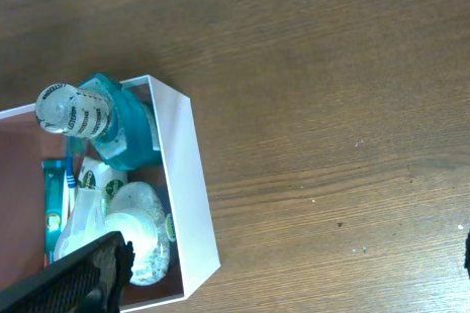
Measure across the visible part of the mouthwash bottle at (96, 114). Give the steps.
Real span ~ 9.7 cm
Endpoints: (48, 87), (160, 150)
Apparent span = sqrt((160 - 48)**2 + (150 - 87)**2) = 129 px
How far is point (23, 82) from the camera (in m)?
0.400
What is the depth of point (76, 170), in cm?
37.5
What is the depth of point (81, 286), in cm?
7.5
